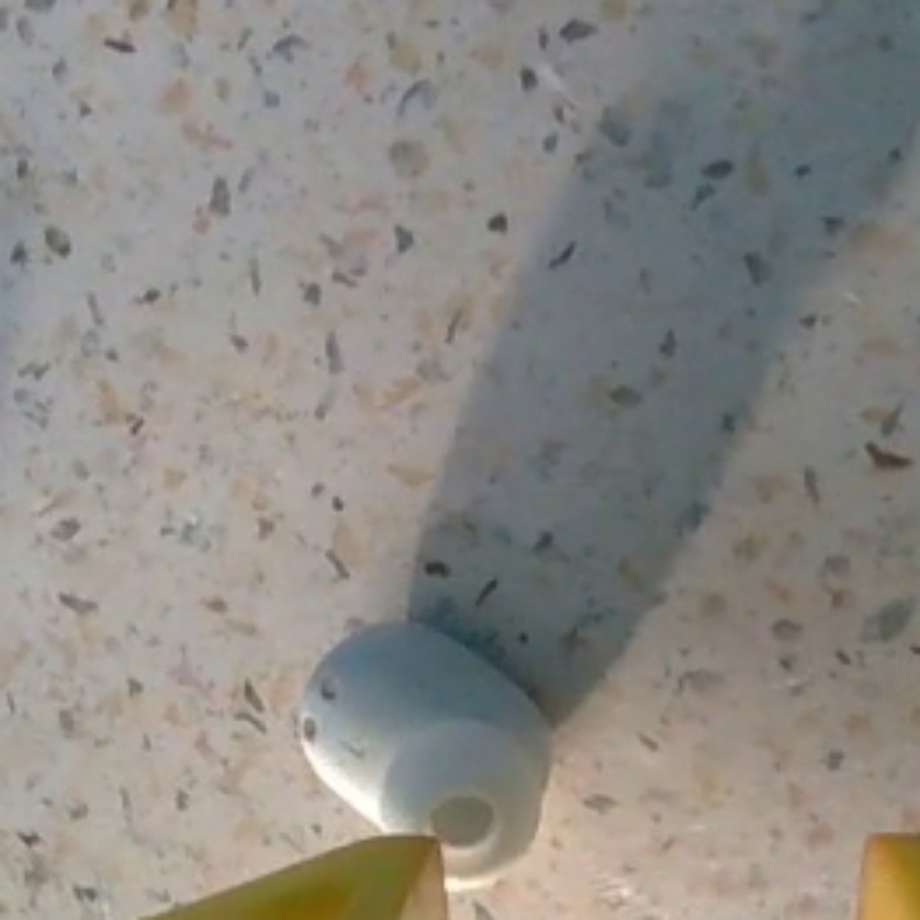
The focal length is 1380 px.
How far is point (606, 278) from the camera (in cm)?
10.9
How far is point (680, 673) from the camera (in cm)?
11.2
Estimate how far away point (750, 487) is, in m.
0.107
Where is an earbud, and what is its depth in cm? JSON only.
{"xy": [425, 746], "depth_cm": 10.9}
